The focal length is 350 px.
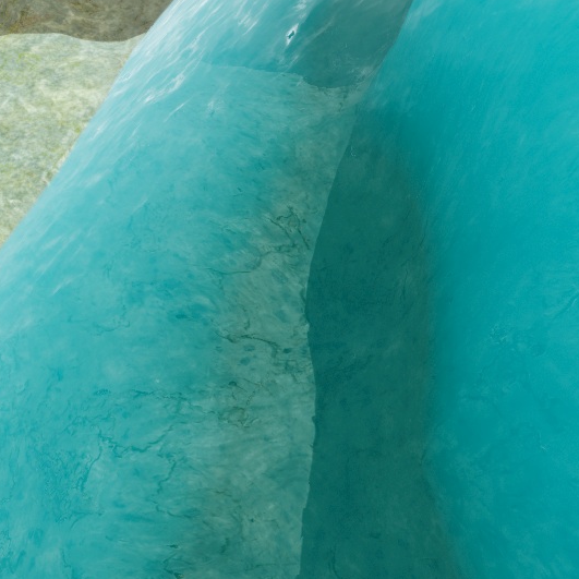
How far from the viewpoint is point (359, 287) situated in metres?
11.0

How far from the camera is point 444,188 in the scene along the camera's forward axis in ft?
23.2

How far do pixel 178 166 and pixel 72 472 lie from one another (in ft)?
27.6

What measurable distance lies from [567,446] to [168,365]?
7.69 m

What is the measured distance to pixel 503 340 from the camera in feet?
14.3

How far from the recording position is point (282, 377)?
31.5 ft

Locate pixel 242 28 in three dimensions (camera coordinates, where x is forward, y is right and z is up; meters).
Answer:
(14.37, -2.02, 11.09)

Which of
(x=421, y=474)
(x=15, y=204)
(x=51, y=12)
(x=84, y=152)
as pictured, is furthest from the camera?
(x=51, y=12)

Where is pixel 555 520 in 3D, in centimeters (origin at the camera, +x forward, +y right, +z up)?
(355, 252, -220)

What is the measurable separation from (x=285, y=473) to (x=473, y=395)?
17.9ft

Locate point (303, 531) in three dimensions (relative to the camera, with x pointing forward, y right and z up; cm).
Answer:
(820, 30, -552)

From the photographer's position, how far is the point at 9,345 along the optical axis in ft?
29.0

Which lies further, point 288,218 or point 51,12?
point 51,12

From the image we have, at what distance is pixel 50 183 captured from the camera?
32.9ft

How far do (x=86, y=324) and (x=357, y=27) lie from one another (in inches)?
655

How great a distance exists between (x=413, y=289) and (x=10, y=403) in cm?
1028

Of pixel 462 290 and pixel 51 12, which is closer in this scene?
pixel 462 290

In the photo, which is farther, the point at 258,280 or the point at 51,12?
the point at 51,12

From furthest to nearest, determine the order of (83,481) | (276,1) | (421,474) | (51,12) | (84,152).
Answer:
(276,1) → (51,12) → (84,152) → (83,481) → (421,474)

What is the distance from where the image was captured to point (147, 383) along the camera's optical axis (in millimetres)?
8275

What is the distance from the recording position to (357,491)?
8.05 metres

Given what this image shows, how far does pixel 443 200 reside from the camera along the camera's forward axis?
7.09m

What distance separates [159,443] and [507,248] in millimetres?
7570
